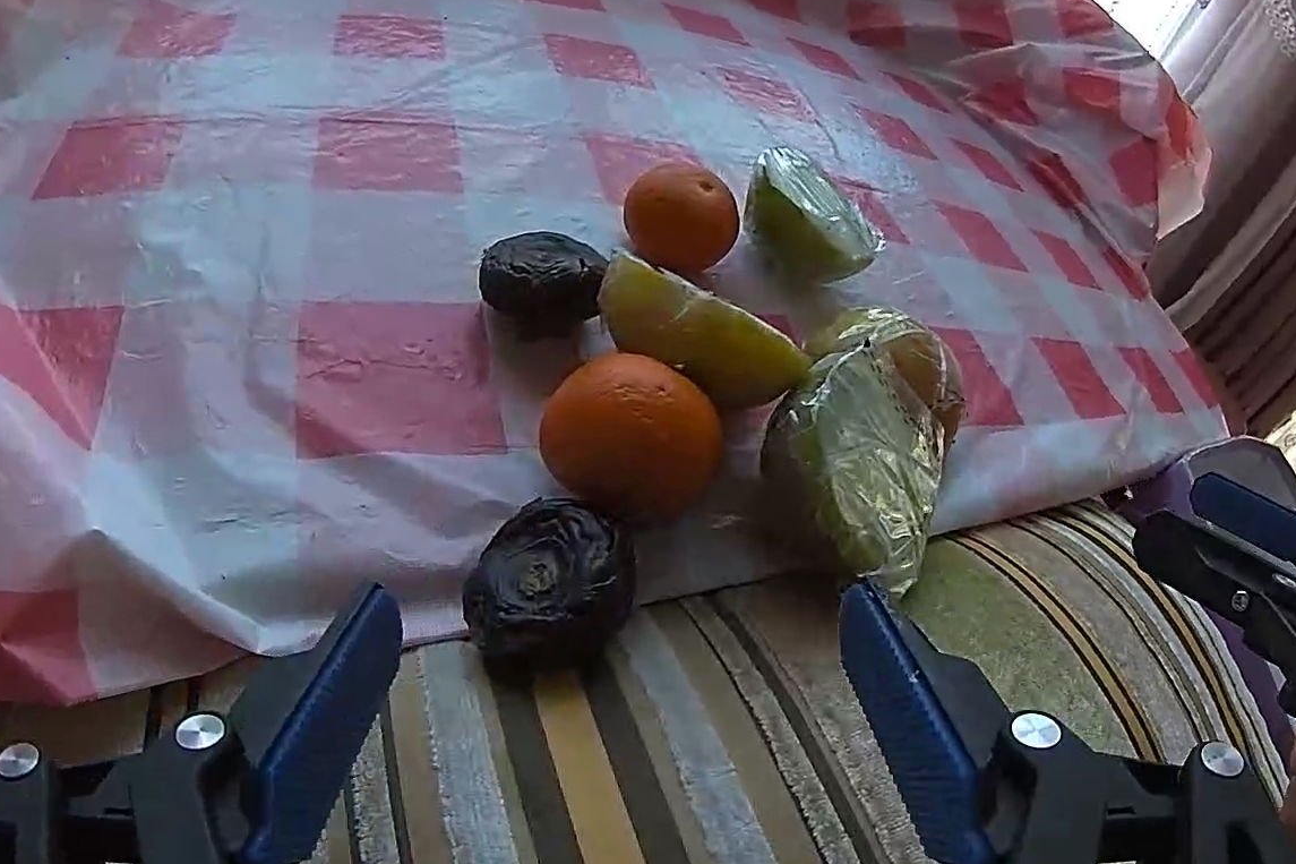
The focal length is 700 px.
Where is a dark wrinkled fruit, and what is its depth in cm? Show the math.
Position in the image: (548, 592)
Edge pixels: (469, 576), (634, 588)
Span in pixels = √((634 - 469)² + (588 - 576)²) = 165 px
Actual span ≈ 3.6 cm
Depth = focal length · actual span / span in pixels = 700 · 3.6 / 165 = 15.3 cm
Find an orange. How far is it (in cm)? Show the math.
Position in the image: (629, 434)
Edge pixels: (555, 392), (711, 481)
Span in pixels = √((711 - 555)² + (481 - 392)²) = 180 px
Actual span ≈ 4.2 cm
Depth = focal length · actual span / span in pixels = 700 · 4.2 / 180 = 16.3 cm
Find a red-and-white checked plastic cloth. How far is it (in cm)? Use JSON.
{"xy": [189, 66], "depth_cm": 24.4}
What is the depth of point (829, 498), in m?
0.157
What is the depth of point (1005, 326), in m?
0.321
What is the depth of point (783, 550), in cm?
18.8
